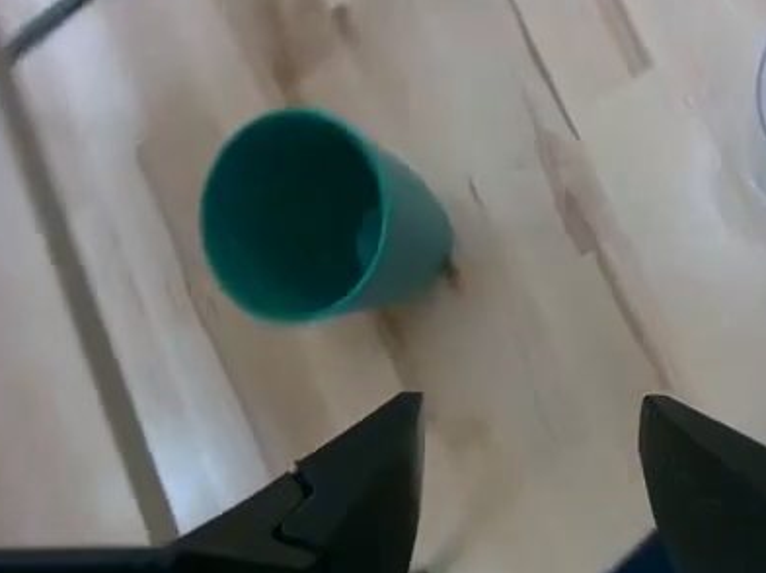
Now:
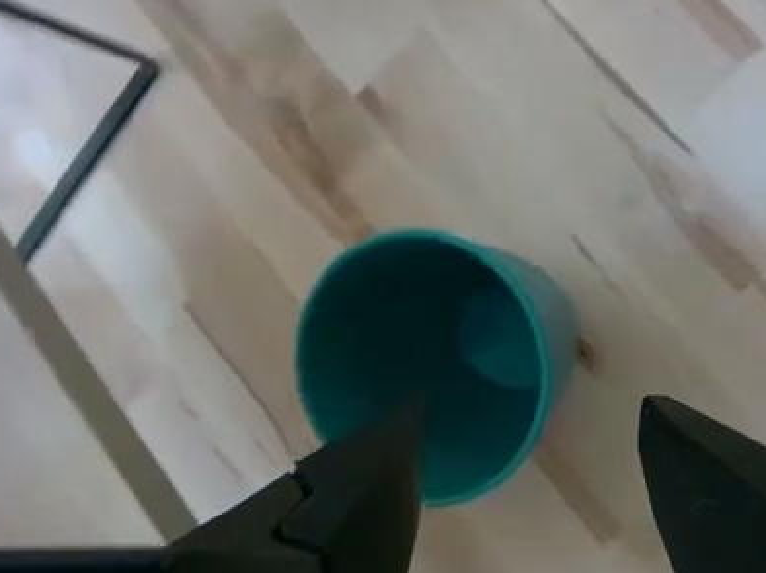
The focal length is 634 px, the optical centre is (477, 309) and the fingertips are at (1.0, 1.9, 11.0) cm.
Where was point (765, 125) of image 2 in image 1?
[637, 131]
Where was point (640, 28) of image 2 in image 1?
[567, 24]
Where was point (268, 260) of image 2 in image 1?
[220, 130]
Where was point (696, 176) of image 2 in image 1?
[576, 157]
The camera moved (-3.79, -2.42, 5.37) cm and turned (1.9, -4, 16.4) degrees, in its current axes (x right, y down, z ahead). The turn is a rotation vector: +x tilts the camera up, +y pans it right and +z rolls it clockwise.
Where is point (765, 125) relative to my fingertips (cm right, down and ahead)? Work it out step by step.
In image 1: (637, 131)
Lens distortion: small
Corrected for the turn = (637, 131) rotated by (-1.9, 4, -16.4) degrees = (628, 106)
Parallax in x = 628 − 765 = -137 px
Pixels from centre = 628 − 477 = 151 px
Depth = (focal length × move right − pixels from centre × move ahead) / parallax = (634 × (-3.79) − 151 × 5.37) / (-137) = (-2402.86 − 810.87) / (-137) = -3213.73 / (-137) = 23.5 cm
Right of the camera = (x − centre x) × depth / focal length = (765 − 477) × 23.5 / 634 = 10.7 cm
Down from the camera = (y − centre y) × depth / focal length = (125 − 309) × 23.5 / 634 = -6.8 cm
Offset = (right, down, depth) − fingertips = (10.7, -6.8, 23.5) − (1.0, 1.9, 11.0) = (9.7, -8.7, 12.5) cm
Between the fingers? no
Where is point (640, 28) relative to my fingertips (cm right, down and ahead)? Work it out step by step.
In image 1: (567, 24)
Lens distortion: small
Corrected for the turn = (567, 24) rotated by (-1.9, 4, -16.4) degrees = (529, 27)
Parallax in x = 529 − 640 = -111 px
Pixels from centre = 529 − 477 = 52 px
Depth = (focal length × move right − pixels from centre × move ahead) / parallax = (634 × (-3.79) − 52 × 5.37) / (-111) = (-2402.86 − 279.24) / (-111) = -2682.1 / (-111) = 24.2 cm
Right of the camera = (x − centre x) × depth / focal length = (640 − 477) × 24.2 / 634 = 6.2 cm
Down from the camera = (y − centre y) × depth / focal length = (28 − 309) × 24.2 / 634 = -10.7 cm
Offset = (right, down, depth) − fingertips = (6.2, -10.7, 24.2) − (1.0, 1.9, 11.0) = (5.2, -12.6, 13.2) cm
Between the fingers? no
